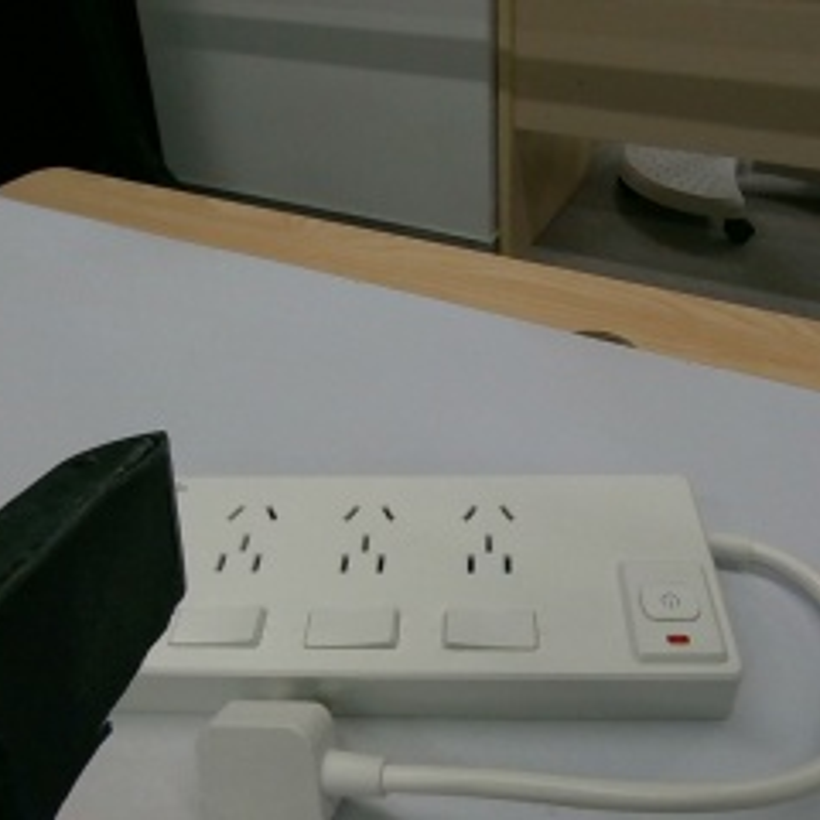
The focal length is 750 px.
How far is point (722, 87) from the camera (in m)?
1.28
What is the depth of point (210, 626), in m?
0.24
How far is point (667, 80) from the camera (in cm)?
131.2
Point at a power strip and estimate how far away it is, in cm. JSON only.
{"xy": [401, 596], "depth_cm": 24.7}
